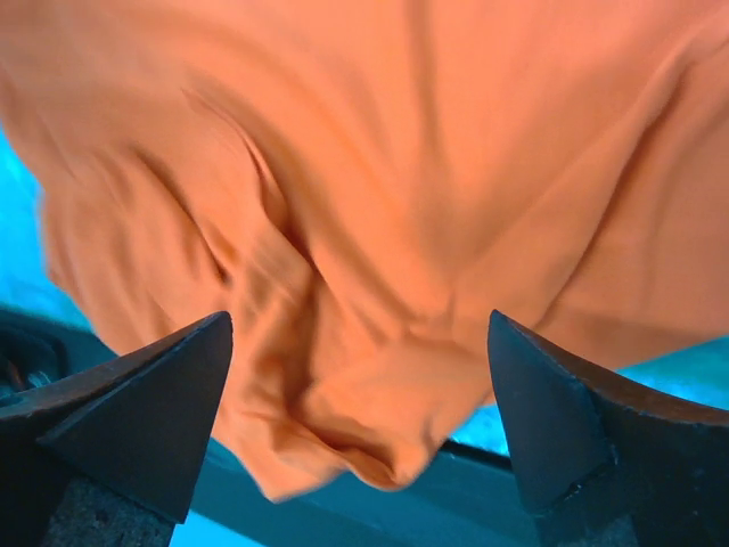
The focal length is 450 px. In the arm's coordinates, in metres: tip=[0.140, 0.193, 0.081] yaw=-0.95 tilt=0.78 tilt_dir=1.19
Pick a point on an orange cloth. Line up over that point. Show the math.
Orange cloth: pixel (360, 176)
Going straight down, the gripper lands at: (434, 279)
Error right in the picture ≈ -0.039 m
Error up in the picture ≈ 0.047 m
Picture right, in the arm's axes = (cos(yaw), sin(yaw)) = (cos(-0.95), sin(-0.95)) = (0.582, -0.813)
Picture up, in the arm's axes = (-sin(yaw), cos(yaw)) = (0.813, 0.582)
Move = error right × picture right + error up × picture up = -0.039 × (0.582, -0.813) + 0.047 × (0.813, 0.582) = (0.016, 0.059) m
New position = tip + move = (0.140, 0.193) + (0.016, 0.059) = (0.156, 0.252) m
Distance to move = √(0.016² + 0.059²) = 0.061 m
Lined up before moving (within 0.02 m)? 0.061 ≥ 0.02, so no
